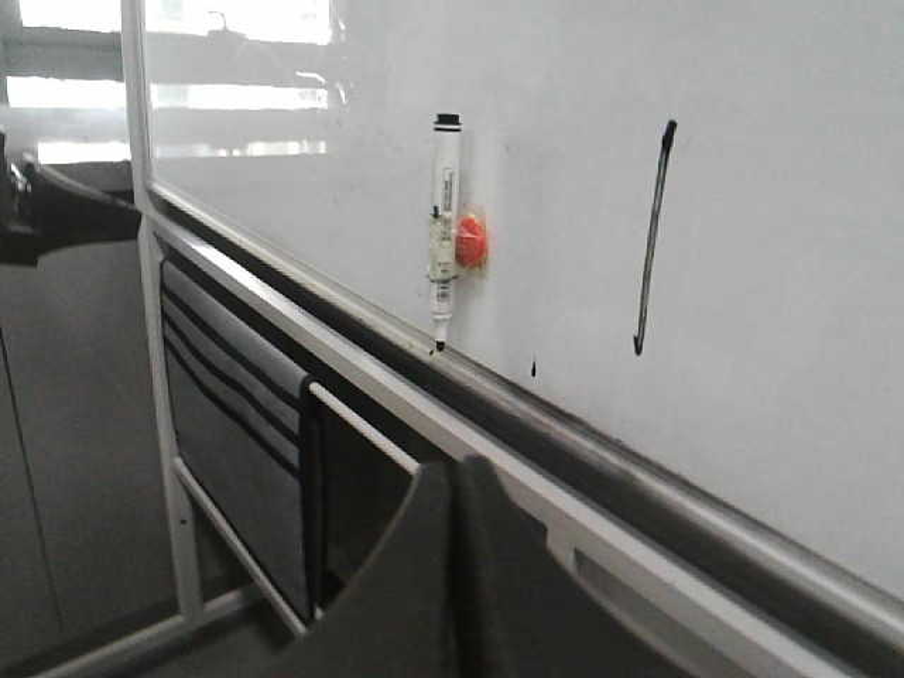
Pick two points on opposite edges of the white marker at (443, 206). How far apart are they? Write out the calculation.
Actual span ≈ 13.9 cm
Edges: (439, 351), (447, 115)
Span in the image = √((447 - 439)² + (351 - 115)²) = 236 px
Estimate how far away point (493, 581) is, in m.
0.076
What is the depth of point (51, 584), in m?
1.023
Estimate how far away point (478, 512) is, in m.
0.092
